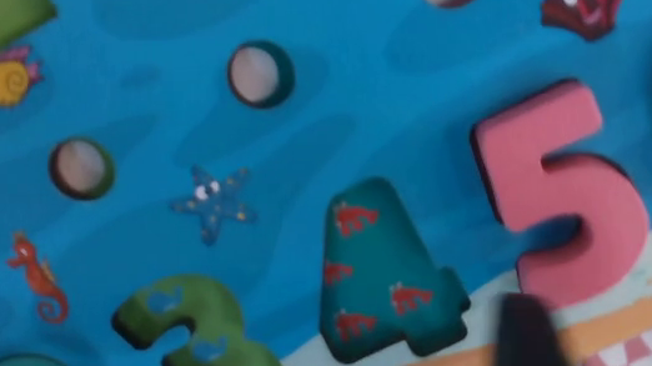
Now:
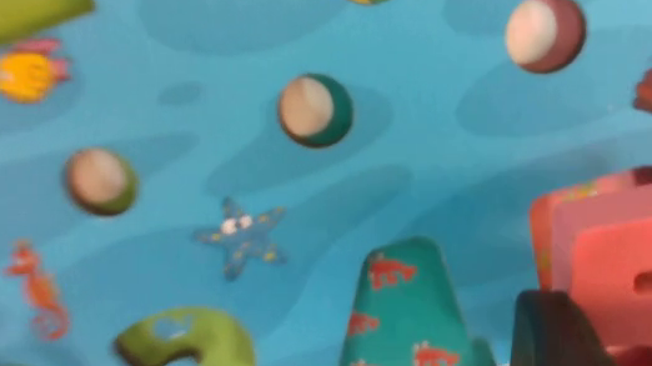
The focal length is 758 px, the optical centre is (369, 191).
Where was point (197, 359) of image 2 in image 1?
[191, 327]
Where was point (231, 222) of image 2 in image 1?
[202, 189]
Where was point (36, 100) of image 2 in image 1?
[19, 103]
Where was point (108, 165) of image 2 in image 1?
[87, 153]
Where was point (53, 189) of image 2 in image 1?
[41, 182]
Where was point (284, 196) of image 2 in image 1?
[245, 158]
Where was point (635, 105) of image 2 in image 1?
[544, 23]
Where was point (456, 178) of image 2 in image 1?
[396, 117]
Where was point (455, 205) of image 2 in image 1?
[399, 143]
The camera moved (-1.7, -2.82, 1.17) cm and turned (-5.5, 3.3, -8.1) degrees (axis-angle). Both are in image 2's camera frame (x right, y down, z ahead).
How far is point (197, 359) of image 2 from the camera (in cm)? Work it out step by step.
In image 1: (191, 327)
Lens distortion: small
With the camera's turn undone = (191, 327) rotated by (5.5, -3.3, 8.1) degrees = (134, 225)
Parallax in y = 225 - 359 = -134 px
Pixels from centre = 225 - 191 = 34 px
Depth = (focal length * move down - pixels from centre * move ahead) / parallax = (758 * (-2.82) - 34 * 1.17) / (-134) = (-2137.56 - 39.78) / (-134) = -2177.34 / (-134) = 16.2 cm
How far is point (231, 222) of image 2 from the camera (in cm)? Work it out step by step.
In image 1: (202, 189)
Lens distortion: small
With the camera's turn undone = (202, 189) rotated by (5.5, -3.3, 8.1) degrees = (162, 88)
Parallax in y = 88 - 222 = -134 px
Pixels from centre = 88 - 191 = -103 px
Depth = (focal length * move down - pixels from centre * move ahead) / parallax = (758 * (-2.82) - (-103) * 1.17) / (-134) = (-2137.56 - (-120.51)) / (-134) = -2017.05 / (-134) = 15.1 cm
